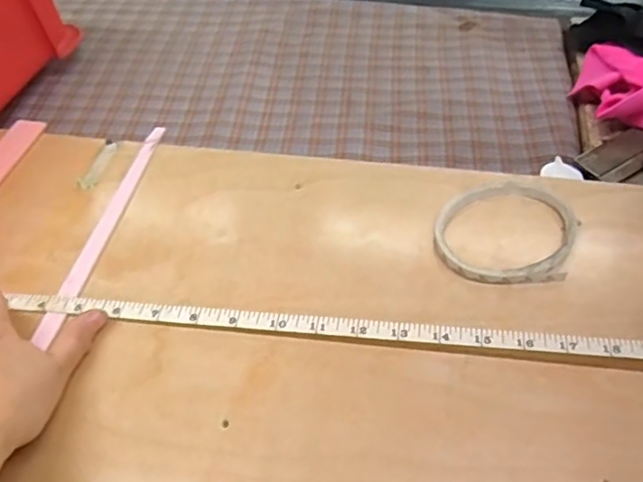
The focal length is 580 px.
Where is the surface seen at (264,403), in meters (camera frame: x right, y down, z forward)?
(-0.032, 0.095, 0.331)

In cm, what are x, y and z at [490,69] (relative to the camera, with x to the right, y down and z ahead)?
(17.4, -17.2, 58.8)

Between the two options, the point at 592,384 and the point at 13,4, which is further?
the point at 13,4

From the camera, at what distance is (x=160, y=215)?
44.3 centimetres

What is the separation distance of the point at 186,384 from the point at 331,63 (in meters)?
0.389

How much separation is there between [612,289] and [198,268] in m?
0.281

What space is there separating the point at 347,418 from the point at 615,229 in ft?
0.793

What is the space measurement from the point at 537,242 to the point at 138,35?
1.616 feet

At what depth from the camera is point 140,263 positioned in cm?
41.3

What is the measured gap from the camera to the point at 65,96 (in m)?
0.597

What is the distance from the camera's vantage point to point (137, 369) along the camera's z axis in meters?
0.354

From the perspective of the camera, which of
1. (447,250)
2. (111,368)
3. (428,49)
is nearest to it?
(111,368)

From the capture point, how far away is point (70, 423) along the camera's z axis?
332 mm

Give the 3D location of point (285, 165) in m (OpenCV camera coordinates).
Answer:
(-0.026, -0.059, 0.475)

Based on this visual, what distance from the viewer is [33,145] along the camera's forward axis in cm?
50.6

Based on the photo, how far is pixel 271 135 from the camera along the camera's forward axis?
53.7cm

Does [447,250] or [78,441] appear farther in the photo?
[447,250]

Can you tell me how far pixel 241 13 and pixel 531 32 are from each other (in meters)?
0.322

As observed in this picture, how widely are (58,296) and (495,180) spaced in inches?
12.60

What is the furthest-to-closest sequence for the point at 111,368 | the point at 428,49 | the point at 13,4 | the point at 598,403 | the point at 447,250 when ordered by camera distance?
1. the point at 428,49
2. the point at 13,4
3. the point at 447,250
4. the point at 111,368
5. the point at 598,403

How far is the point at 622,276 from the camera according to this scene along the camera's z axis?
37.5 centimetres

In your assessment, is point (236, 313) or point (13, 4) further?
point (13, 4)

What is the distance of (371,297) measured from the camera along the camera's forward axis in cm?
37.8
